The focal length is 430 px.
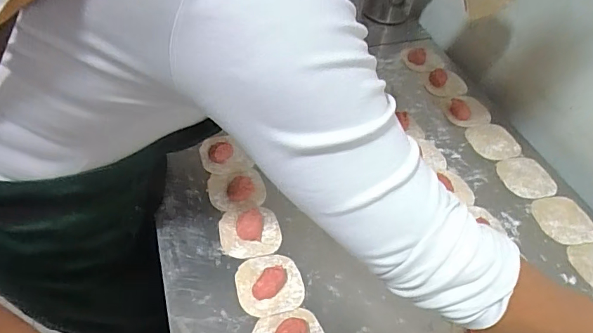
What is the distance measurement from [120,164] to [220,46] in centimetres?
25.1

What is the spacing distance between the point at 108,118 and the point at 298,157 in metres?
0.169

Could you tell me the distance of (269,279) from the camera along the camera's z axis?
51.1 cm

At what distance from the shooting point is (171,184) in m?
0.615

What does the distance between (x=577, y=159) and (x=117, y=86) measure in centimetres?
68.7

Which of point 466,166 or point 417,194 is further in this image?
point 466,166

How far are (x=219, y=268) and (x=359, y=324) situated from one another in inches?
7.15

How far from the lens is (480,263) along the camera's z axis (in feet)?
1.050

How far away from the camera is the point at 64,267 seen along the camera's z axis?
50.3 centimetres

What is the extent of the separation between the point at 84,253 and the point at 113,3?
0.345 meters

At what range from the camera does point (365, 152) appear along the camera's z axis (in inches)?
11.07

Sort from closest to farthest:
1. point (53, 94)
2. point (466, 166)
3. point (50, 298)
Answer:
point (53, 94) → point (50, 298) → point (466, 166)

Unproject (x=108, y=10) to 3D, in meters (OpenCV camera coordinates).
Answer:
(-0.113, -0.094, 0.259)

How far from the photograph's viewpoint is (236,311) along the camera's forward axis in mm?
496

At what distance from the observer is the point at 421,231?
309mm

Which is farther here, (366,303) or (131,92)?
(366,303)

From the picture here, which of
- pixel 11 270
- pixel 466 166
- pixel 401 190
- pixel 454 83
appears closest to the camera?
pixel 401 190

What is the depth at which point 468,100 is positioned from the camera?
76.1cm

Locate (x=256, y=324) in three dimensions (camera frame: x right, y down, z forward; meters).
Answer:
(-0.045, 0.180, 0.488)

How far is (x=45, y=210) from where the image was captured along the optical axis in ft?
1.408

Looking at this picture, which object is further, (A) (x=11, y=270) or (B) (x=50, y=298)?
(B) (x=50, y=298)

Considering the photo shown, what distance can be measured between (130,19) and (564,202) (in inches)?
24.87

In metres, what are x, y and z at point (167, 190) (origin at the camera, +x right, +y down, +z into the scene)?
(-0.181, 0.034, 0.605)
